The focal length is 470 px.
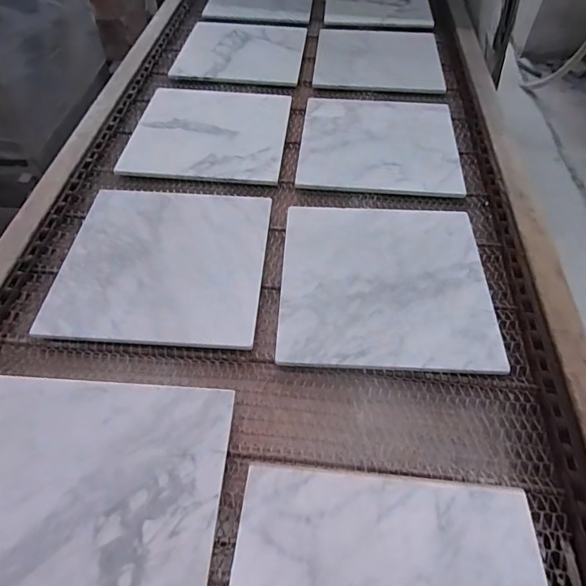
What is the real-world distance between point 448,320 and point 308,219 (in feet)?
0.906

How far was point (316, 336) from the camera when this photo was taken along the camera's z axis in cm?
63.3

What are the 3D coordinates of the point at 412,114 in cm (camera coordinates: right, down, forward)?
(24.7, -36.7, 96.1)

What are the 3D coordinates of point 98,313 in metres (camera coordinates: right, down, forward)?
(-0.270, 0.028, 0.655)

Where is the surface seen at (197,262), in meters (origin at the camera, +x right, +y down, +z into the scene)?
(-0.145, -0.047, 0.717)

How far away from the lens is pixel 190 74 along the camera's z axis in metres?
1.085

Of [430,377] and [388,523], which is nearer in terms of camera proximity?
[388,523]

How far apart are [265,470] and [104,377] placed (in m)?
0.244

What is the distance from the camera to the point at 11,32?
148.7 centimetres

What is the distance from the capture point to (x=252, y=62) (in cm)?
111.7

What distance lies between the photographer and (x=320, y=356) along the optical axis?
0.619 metres

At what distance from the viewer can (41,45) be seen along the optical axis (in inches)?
65.66

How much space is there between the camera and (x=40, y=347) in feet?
2.091

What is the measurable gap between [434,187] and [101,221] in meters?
0.572

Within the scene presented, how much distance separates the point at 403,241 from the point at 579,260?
1.258 m

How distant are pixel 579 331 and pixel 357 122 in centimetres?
56.5

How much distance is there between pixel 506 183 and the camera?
844mm

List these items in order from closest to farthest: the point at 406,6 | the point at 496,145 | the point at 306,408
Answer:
the point at 306,408 < the point at 496,145 < the point at 406,6

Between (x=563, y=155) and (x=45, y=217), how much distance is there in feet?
6.769

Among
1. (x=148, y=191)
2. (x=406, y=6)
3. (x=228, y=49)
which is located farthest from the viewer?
(x=406, y=6)

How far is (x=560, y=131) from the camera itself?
83.51 inches

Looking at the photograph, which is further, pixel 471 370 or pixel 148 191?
pixel 148 191

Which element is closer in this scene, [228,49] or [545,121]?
[228,49]
